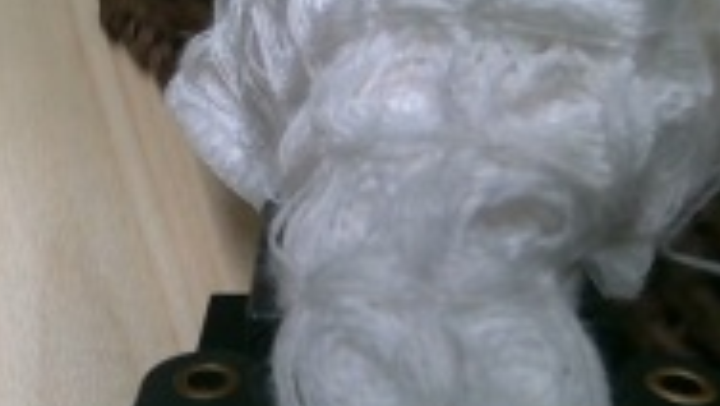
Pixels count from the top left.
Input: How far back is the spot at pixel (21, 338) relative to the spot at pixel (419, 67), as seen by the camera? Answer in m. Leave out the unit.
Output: 0.048
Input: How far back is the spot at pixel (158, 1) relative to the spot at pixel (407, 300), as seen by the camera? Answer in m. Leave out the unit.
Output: 0.058
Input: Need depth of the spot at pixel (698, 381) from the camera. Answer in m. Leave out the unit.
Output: 0.077
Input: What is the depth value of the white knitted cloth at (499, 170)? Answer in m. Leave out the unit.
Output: 0.067
